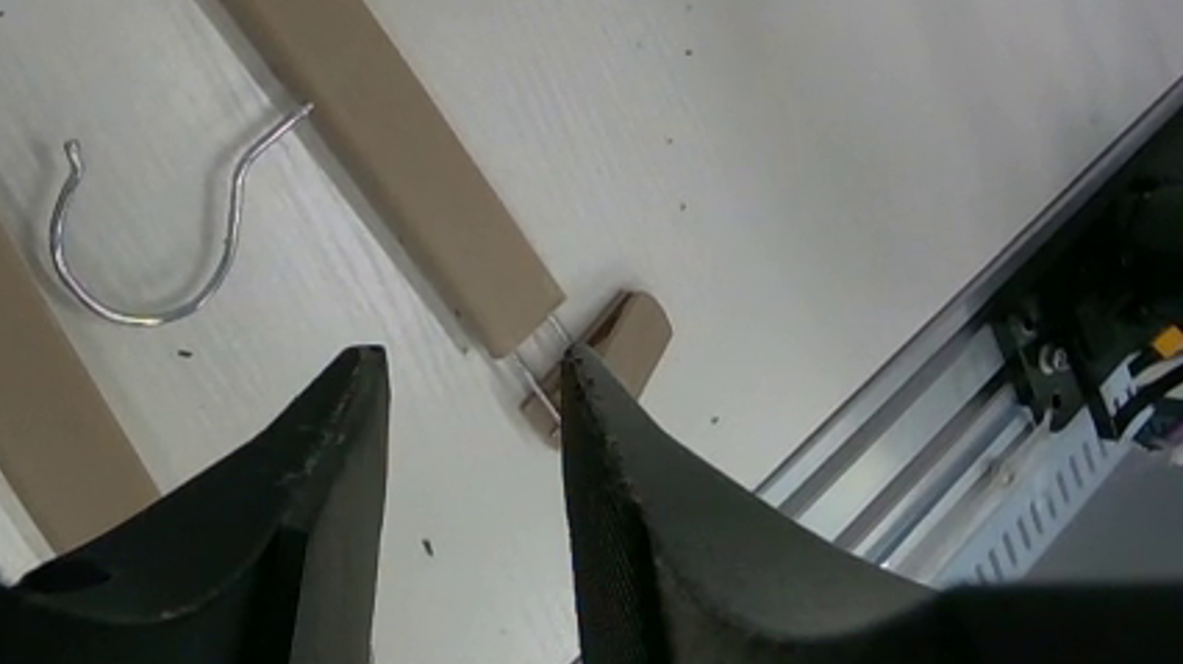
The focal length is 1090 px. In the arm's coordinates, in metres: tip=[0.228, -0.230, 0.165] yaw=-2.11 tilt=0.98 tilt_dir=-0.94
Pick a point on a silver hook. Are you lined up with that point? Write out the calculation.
Silver hook: at (95, 304)
Spot straight below the gripper: (178, 309)
Gap right in the image: about -0.021 m
Gap up in the image: about 0.002 m
Image right, in the arm's axes = (cos(yaw), sin(yaw)) = (cos(-2.11), sin(-2.11)) = (-0.513, -0.858)
Image up, in the arm's axes = (-sin(yaw), cos(yaw)) = (0.858, -0.513)
Move = gap right * image right + gap up * image up = -0.021 * (-0.513, -0.858) + 0.002 * (0.858, -0.513) = (0.012, 0.017) m
New position = tip + move = (0.228, -0.230) + (0.012, 0.017) = (0.240, -0.213) m
Length of the move = sqrt(0.012^2 + 0.017^2) = 0.021 m
Lined up (within 0.02 m)? 0.021 >= 0.02, so no
